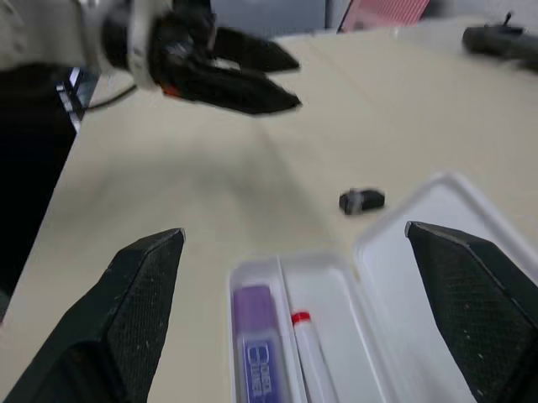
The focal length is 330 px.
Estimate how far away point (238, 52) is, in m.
0.273
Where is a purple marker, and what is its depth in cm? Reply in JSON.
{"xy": [258, 344], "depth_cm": 20.2}
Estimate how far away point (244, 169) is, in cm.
36.5
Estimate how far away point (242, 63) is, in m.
0.280
